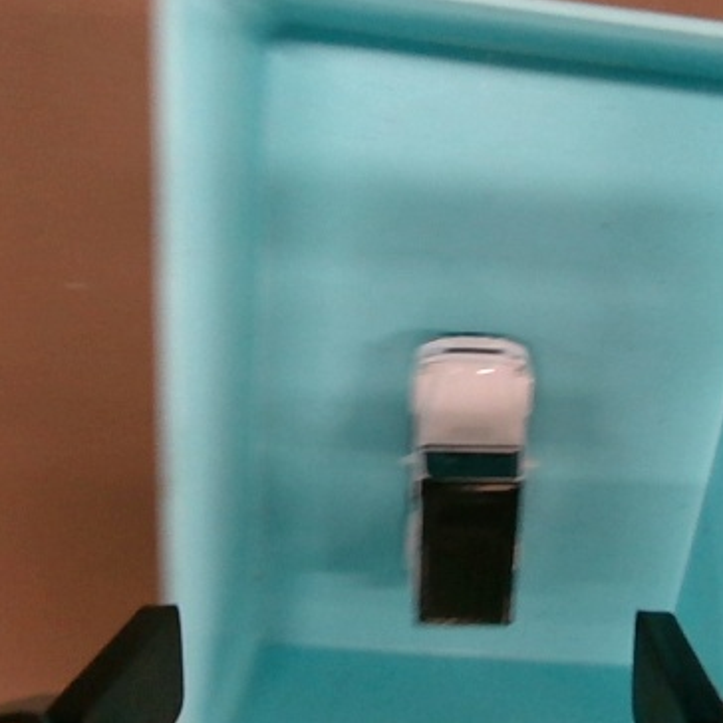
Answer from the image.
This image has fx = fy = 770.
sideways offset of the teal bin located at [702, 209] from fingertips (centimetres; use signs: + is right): 11.5
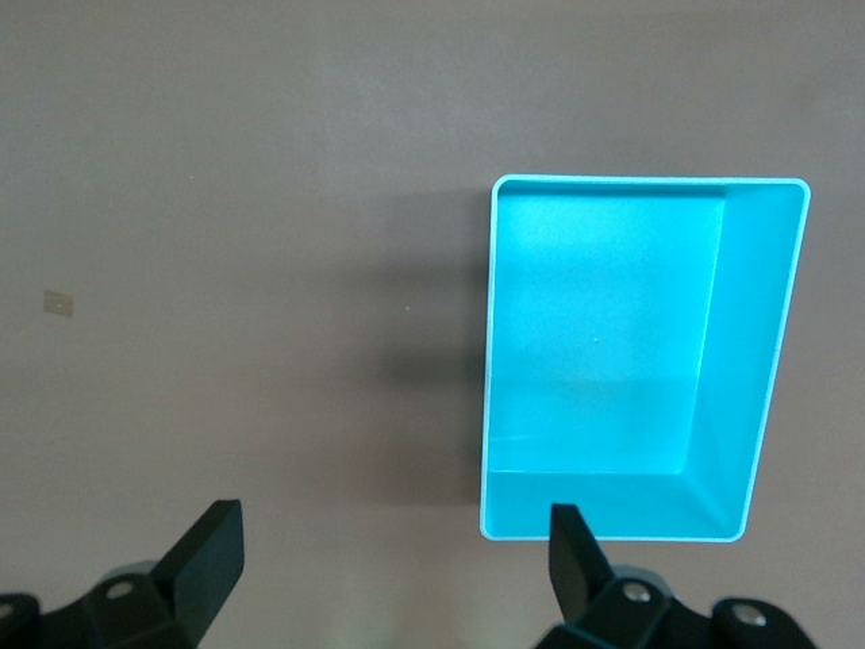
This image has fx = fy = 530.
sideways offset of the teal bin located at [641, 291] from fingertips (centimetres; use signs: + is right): 21.7
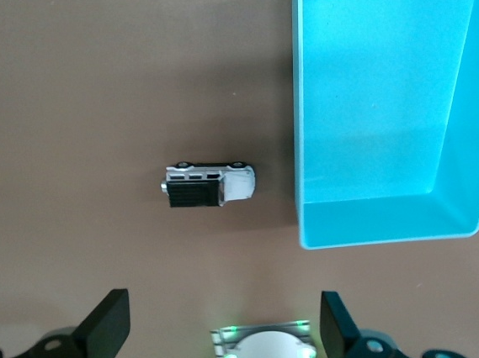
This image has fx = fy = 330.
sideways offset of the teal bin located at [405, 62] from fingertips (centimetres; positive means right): 21.8
